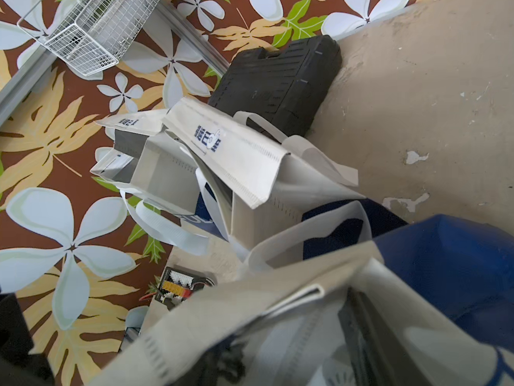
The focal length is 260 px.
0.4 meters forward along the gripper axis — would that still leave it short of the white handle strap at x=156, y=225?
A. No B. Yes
A
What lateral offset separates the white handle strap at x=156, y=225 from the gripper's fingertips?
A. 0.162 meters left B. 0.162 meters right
A
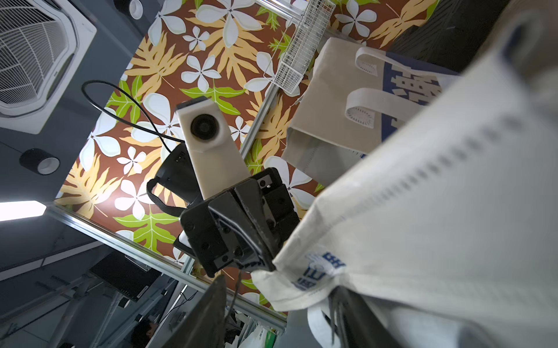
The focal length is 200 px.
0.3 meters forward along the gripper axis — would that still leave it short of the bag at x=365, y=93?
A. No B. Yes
A
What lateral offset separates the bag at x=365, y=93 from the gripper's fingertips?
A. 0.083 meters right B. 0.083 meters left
A
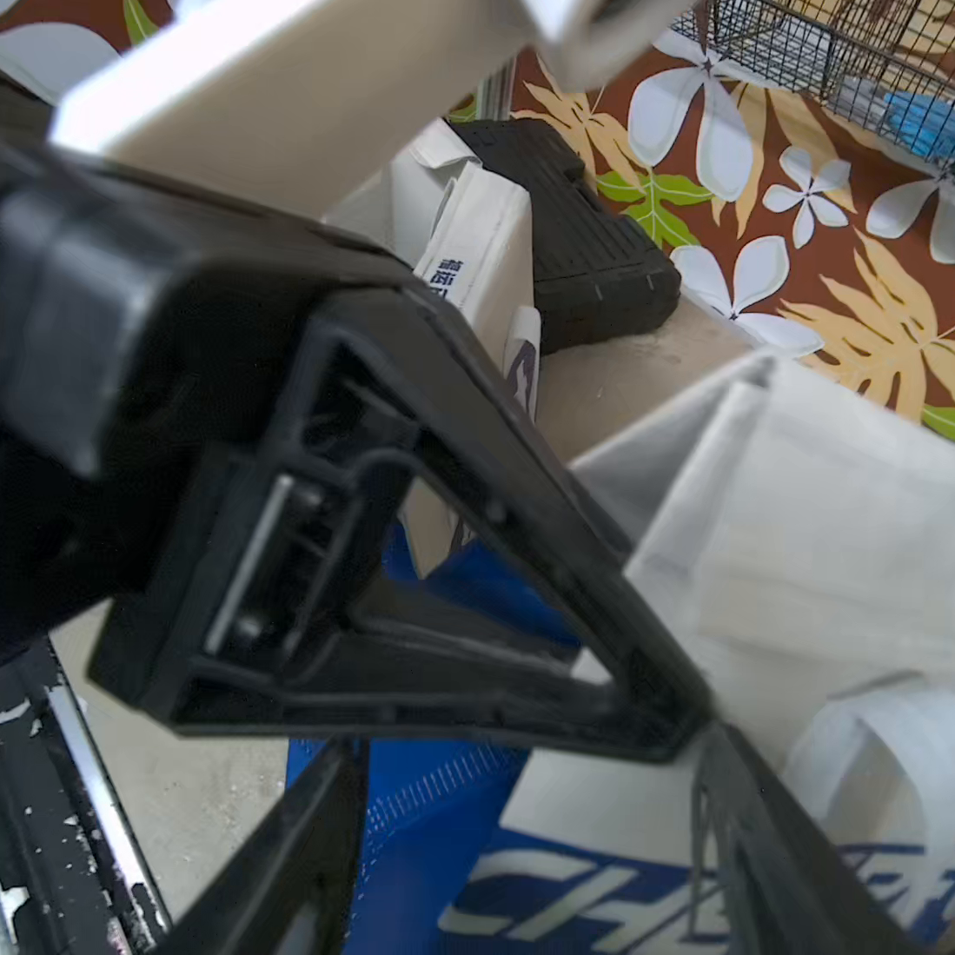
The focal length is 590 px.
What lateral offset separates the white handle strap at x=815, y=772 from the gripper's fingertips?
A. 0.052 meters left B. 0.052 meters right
B
